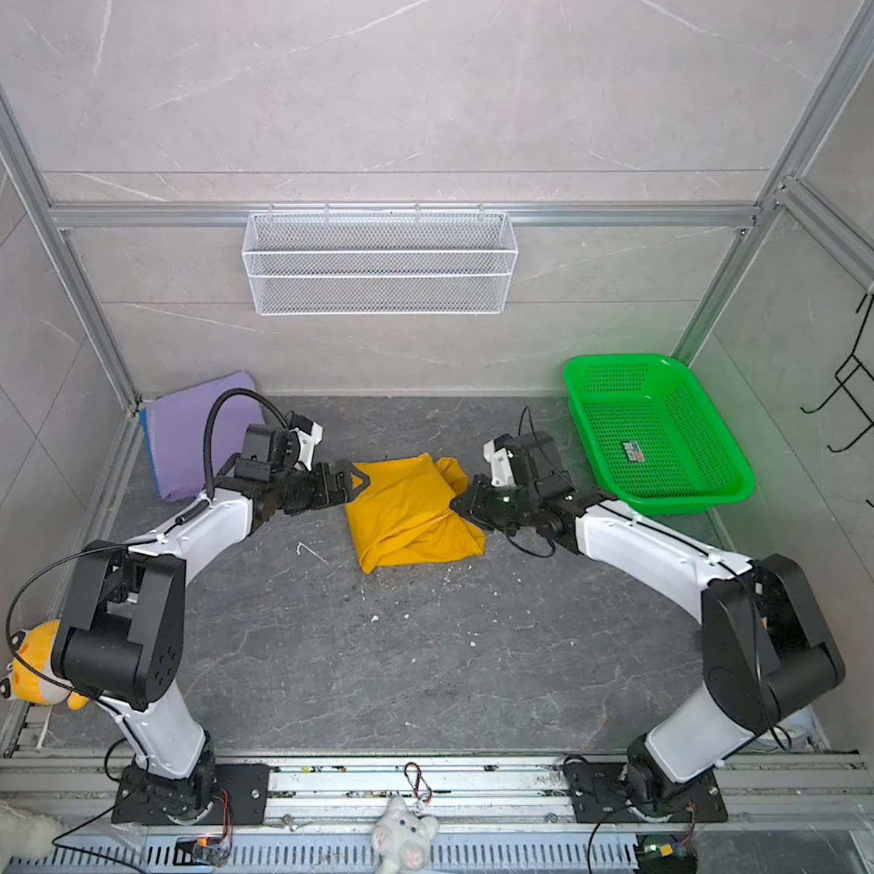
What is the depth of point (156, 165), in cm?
88.4
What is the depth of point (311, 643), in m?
0.886
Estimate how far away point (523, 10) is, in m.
0.730
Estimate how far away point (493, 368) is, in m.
1.213
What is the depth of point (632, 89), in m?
0.804
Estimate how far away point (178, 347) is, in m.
1.165
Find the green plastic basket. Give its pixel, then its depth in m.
(654, 448), 1.141 m
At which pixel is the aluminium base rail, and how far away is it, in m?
(304, 794), 0.762 m
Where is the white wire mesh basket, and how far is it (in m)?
(290, 269), 0.900 m
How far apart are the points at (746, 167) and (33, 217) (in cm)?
116.1
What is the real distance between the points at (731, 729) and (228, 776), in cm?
61.3
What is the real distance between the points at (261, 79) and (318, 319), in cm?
42.5
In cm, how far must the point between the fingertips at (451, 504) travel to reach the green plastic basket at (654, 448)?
51.2
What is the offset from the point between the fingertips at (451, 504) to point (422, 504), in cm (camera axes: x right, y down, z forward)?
-3.8, 1.1, 9.9
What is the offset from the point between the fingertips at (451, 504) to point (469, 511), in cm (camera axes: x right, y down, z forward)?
0.9, -0.2, -11.1
